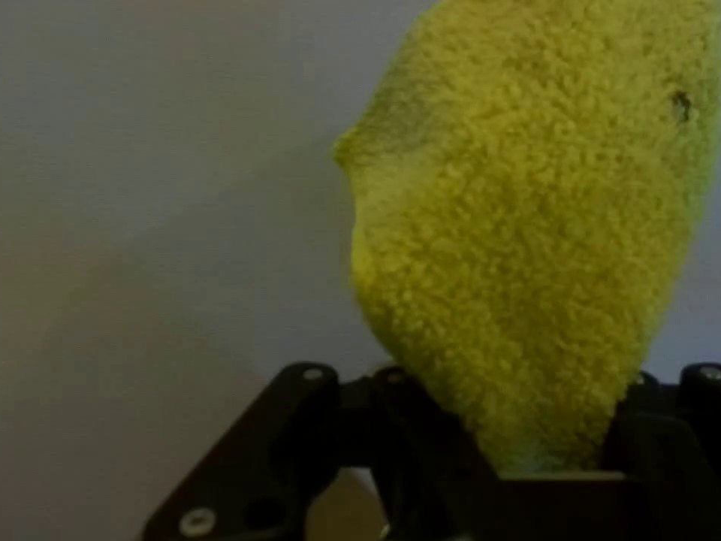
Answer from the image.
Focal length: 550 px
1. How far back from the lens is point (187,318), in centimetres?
38.1 cm
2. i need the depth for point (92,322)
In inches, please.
15.8 in
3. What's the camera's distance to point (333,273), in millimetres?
344 mm
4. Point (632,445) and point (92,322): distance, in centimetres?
39.2 cm
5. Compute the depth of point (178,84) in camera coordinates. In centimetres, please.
34.6 cm
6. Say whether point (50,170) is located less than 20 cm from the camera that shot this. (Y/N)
N
